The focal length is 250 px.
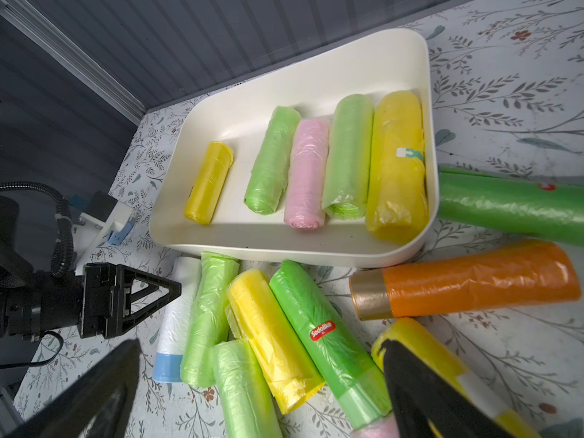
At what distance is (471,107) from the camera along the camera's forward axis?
12.06 inches

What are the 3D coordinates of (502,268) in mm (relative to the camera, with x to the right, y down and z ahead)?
(155, 34, 203)

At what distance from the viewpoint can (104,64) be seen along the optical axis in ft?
1.924

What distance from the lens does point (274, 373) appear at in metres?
0.232

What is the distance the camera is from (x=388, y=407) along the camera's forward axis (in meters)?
0.199

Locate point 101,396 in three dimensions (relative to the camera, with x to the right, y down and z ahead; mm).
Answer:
(-58, 50, 68)

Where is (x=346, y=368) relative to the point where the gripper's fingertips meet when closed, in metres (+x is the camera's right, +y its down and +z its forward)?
(0.056, 0.069, 0.122)

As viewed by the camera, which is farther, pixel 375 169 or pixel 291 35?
pixel 291 35

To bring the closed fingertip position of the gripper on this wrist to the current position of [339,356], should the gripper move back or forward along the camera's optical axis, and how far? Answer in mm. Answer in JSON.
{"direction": "forward", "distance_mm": 127}

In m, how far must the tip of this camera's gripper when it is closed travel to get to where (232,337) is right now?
0.231

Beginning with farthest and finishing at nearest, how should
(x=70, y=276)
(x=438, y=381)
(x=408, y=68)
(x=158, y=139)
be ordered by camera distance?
(x=158, y=139) → (x=408, y=68) → (x=70, y=276) → (x=438, y=381)

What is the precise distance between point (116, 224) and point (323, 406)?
0.953 ft

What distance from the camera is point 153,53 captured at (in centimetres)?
53.8

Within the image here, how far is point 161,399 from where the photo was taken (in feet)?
1.039

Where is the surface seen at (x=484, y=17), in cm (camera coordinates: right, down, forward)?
(24.7, -24.3, 34.5)

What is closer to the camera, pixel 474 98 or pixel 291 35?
pixel 474 98

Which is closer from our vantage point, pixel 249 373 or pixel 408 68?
pixel 249 373

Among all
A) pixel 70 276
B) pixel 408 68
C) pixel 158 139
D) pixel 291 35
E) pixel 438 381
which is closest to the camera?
pixel 438 381

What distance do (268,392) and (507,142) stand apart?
33.9cm

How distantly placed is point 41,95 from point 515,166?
88.4cm

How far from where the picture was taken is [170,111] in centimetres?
61.6

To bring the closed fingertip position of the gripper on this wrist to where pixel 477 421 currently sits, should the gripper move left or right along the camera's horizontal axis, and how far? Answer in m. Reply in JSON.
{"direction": "right", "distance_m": 0.055}

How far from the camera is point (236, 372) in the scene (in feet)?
0.803

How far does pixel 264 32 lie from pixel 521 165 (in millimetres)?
446

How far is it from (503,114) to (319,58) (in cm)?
21.3

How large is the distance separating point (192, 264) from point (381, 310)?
24.8 centimetres

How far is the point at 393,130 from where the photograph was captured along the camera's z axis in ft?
0.905
